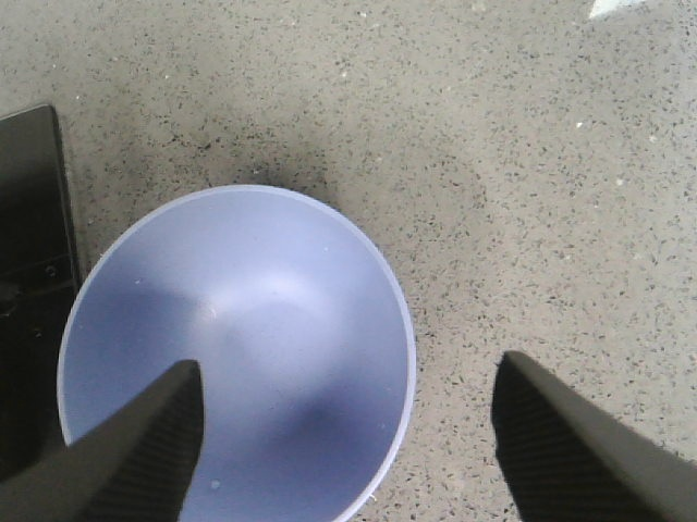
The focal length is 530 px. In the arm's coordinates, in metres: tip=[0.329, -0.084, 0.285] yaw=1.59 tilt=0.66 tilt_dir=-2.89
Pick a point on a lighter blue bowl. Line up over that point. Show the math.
Lighter blue bowl: pixel (247, 280)
Going straight down, the gripper lands at: (398, 395)
Gap right in the image ~ -0.082 m
Gap up in the image ~ 0.063 m
Image right, in the arm's axes = (cos(yaw), sin(yaw)) = (cos(1.59), sin(1.59)) = (-0.019, 1.000)
Image up, in the arm's axes = (-sin(yaw), cos(yaw)) = (-1.000, -0.019)
Move = gap right * image right + gap up * image up = -0.082 * (-0.019, 1.000) + 0.063 * (-1.000, -0.019) = (-0.061, -0.083) m
Goal = tip + move = (0.329, -0.084) + (-0.061, -0.083) = (0.268, -0.167) m
Distance to move = sqrt((-0.061)**2 + (-0.083)**2) = 0.103 m
Lined up to begin with (within 0.02 m)? 0.103 >= 0.02, so no
